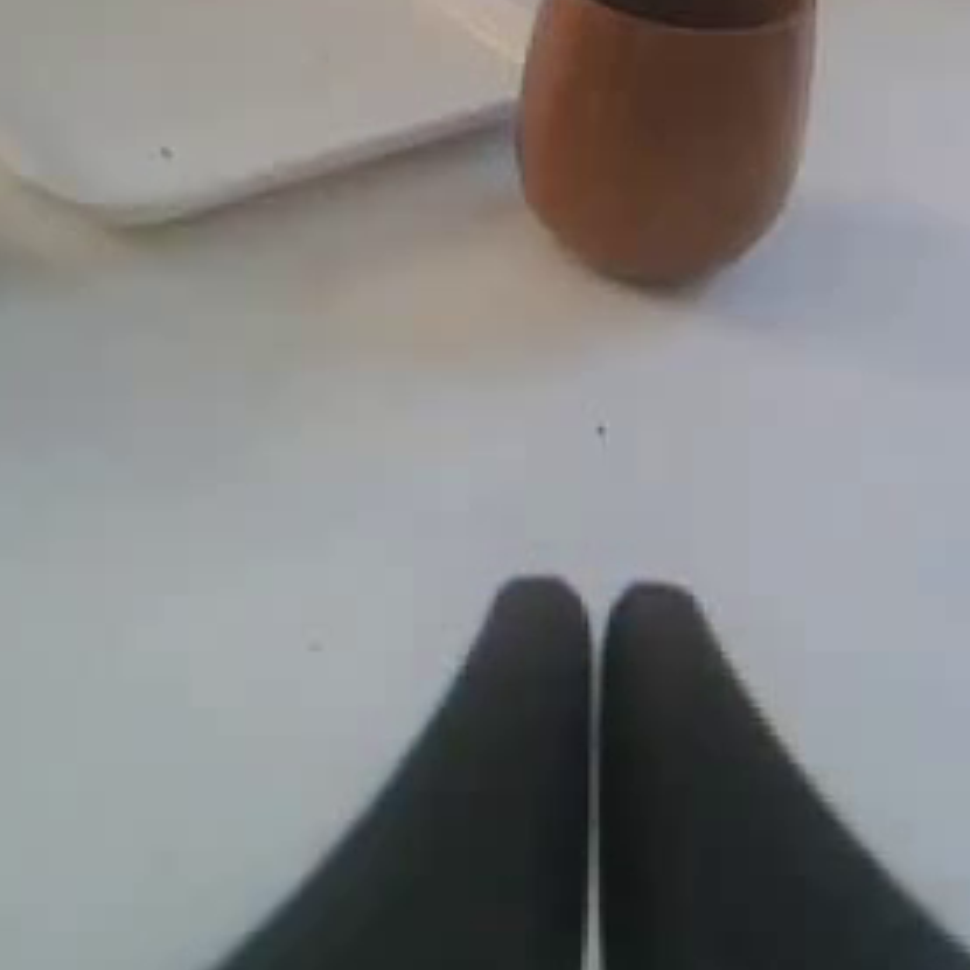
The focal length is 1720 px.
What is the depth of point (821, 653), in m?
0.34
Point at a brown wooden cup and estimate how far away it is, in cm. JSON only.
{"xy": [670, 64], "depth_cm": 39.8}
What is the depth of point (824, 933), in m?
0.07
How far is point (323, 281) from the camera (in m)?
0.43
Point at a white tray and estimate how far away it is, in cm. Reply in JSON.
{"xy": [155, 12], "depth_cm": 53.8}
